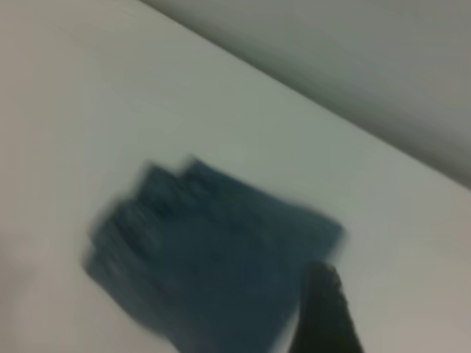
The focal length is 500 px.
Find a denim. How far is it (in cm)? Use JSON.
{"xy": [203, 255], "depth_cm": 64.4}
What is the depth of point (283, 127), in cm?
72.7
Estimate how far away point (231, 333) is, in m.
0.60
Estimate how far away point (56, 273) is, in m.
0.63
